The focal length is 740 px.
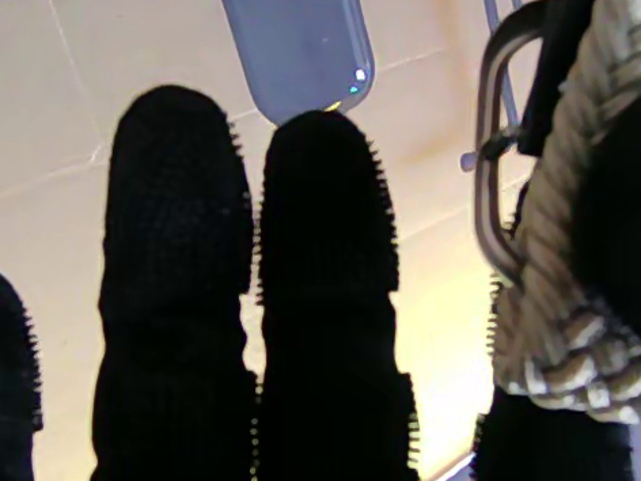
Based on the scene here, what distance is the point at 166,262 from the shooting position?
9.4 cm

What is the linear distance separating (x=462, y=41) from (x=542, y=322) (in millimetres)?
416

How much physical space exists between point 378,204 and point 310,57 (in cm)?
31.8

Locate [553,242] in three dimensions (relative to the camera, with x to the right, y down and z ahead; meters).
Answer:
(0.029, 0.000, 0.094)

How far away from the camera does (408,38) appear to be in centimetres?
45.6

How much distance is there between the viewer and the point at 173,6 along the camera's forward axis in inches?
14.31

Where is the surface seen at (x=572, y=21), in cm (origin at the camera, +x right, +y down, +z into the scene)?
(3.1, -2.7, 9.4)

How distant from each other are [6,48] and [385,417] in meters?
0.283

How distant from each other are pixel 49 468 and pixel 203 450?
0.276m

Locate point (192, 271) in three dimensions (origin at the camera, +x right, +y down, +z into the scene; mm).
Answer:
(-17, 4, 95)

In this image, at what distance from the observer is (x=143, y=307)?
0.095 m

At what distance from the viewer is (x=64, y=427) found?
337 mm

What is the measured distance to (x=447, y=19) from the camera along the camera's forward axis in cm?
47.5

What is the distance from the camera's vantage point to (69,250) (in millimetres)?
338

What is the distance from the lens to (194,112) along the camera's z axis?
0.320 feet

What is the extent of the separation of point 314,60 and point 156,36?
0.092 m

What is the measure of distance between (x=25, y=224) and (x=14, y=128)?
0.042 meters

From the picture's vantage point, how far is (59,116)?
13.14 inches
